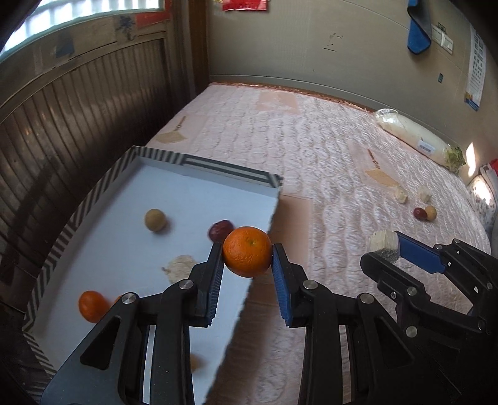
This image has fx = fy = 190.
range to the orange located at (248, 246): 0.110 m
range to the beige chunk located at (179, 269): 0.159 m
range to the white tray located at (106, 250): 0.179 m
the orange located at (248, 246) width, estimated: 0.030 m
